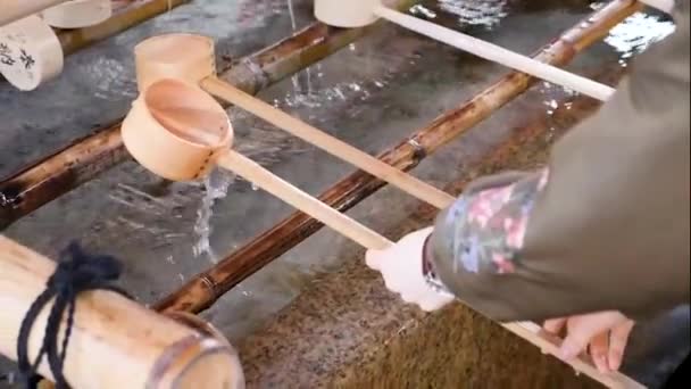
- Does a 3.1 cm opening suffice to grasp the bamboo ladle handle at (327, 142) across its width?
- Yes.
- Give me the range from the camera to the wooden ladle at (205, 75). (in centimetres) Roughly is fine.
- About 169 cm.
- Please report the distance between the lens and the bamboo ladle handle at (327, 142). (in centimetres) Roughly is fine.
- About 158 cm.
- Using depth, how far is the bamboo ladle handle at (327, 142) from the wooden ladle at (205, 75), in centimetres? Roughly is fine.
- About 18 cm.
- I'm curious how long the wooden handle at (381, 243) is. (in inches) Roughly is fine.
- About 16 in.
